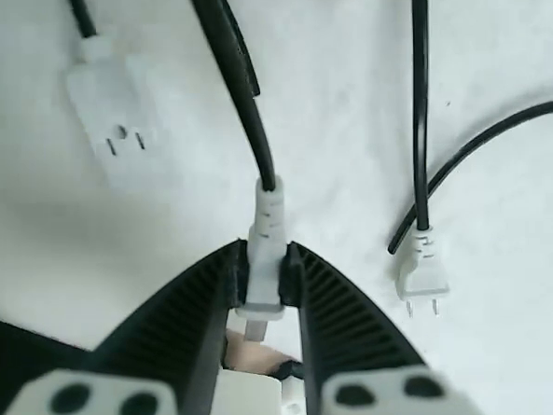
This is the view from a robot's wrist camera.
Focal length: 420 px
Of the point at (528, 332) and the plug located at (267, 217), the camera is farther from the point at (528, 332).
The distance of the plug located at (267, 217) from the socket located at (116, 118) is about 0.068 meters.
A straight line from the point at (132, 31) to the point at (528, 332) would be 0.234 meters long.
